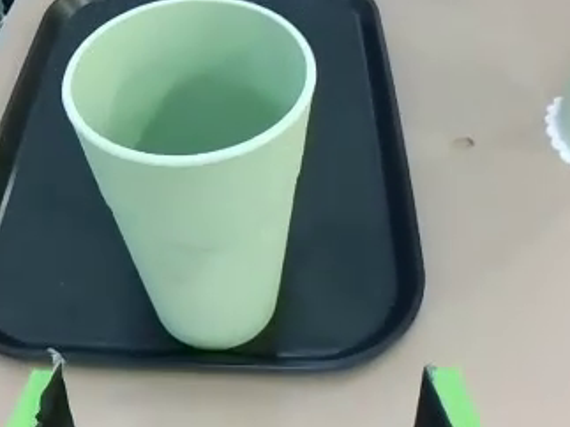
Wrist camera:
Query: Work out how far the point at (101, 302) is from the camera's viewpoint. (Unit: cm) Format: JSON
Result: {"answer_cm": 33.2}
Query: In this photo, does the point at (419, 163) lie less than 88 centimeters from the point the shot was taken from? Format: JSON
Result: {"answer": true}
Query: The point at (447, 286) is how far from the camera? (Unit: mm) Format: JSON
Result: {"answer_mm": 345}
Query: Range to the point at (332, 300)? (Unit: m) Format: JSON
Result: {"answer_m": 0.337}
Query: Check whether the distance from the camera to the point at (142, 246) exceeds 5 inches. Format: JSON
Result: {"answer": true}
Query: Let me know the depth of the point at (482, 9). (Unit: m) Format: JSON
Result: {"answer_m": 0.498}
